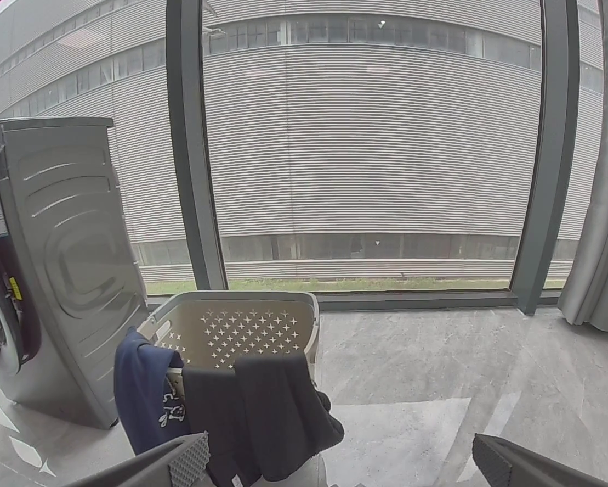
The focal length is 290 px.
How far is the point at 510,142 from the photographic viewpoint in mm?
1036

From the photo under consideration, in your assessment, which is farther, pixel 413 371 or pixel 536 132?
pixel 536 132

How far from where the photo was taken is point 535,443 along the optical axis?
48.3cm

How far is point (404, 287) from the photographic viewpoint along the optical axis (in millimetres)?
1279

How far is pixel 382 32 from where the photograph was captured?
0.97 meters

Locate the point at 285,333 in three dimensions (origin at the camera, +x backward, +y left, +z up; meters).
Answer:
(-0.694, 0.049, -0.224)

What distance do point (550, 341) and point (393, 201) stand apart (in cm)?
89.1

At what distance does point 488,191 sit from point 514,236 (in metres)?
0.27

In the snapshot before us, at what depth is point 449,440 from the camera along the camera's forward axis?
559mm

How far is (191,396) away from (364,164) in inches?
39.47

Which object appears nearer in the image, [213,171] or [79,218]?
[79,218]

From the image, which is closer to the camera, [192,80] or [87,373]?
[87,373]

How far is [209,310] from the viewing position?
707 millimetres

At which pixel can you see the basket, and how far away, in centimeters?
(235, 324), 70.9 centimeters

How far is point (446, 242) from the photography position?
1195 millimetres

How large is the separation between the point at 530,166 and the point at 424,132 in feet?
1.75

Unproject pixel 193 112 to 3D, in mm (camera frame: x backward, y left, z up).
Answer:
(-1029, 418, 501)

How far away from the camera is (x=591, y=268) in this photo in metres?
0.84
